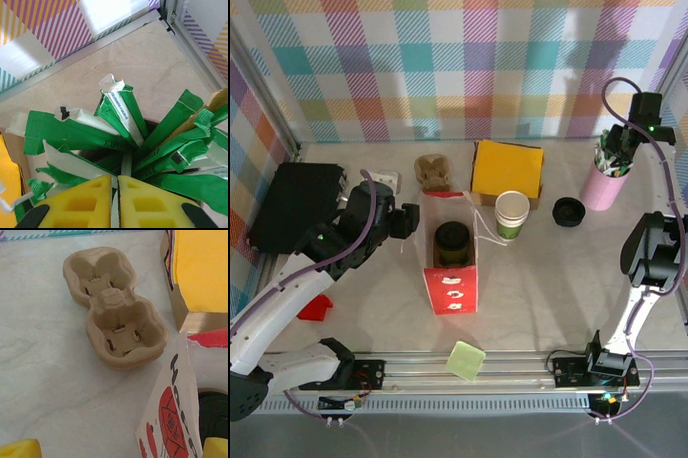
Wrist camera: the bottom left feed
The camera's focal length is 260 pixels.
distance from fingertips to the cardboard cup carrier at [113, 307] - 30.7 centimetres
